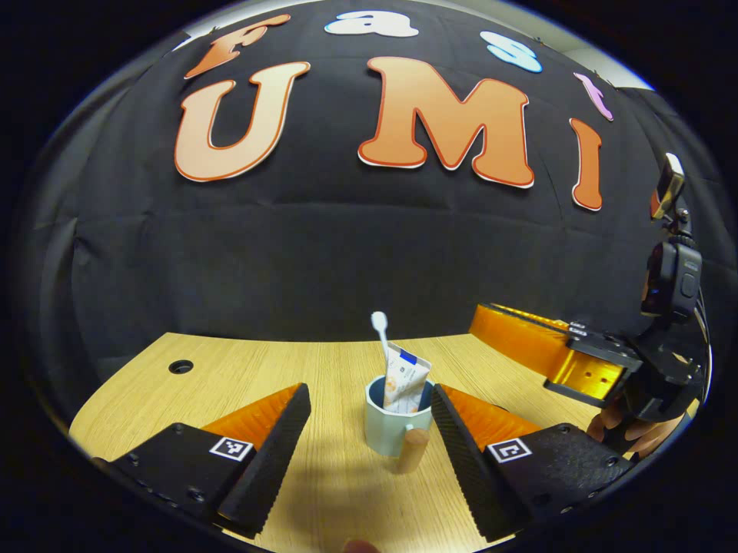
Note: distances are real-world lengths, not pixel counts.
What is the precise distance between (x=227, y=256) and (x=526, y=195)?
0.637 meters

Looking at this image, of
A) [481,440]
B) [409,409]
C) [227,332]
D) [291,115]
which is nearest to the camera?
[481,440]

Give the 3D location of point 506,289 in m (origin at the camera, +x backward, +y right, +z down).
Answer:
(-0.495, 0.313, 0.031)

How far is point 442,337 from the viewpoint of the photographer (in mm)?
518

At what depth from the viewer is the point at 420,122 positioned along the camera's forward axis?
1.196 feet

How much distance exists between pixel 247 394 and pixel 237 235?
319 mm

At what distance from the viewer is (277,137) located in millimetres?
357

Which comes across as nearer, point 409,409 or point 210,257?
point 409,409

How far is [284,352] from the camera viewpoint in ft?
1.410

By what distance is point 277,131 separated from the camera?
1.159 ft

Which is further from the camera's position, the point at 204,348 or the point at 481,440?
the point at 204,348

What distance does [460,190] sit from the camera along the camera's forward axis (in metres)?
0.415

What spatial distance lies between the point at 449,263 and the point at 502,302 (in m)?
0.186

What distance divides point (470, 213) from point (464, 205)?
0.023m

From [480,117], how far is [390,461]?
643mm

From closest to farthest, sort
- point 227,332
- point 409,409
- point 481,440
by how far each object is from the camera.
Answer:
1. point 481,440
2. point 409,409
3. point 227,332

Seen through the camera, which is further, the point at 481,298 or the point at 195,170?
the point at 481,298

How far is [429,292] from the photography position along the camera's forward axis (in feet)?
1.575

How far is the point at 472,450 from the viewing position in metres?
0.065

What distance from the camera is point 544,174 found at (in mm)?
412

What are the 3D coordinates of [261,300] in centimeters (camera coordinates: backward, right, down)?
(-46.2, -21.7, 5.5)

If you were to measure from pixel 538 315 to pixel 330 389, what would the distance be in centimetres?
54.9

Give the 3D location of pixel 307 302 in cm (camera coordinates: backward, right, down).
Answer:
(-47.0, -12.0, 5.9)
